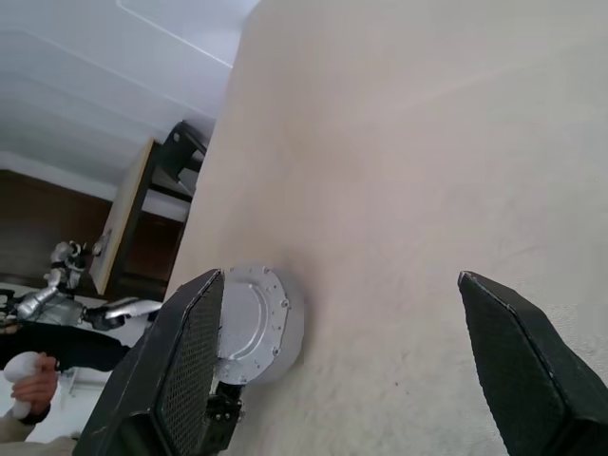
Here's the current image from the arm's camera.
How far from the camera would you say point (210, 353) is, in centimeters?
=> I'd say 9.0 cm.
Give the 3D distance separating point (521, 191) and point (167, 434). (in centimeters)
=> Somewhere around 19.1 cm.
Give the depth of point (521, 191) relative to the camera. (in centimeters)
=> Close to 18.8 cm.
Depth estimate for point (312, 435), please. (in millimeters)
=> Point (312, 435) sits about 260 mm away.
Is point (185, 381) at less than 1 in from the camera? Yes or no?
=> no
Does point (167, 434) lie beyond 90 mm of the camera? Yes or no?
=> no
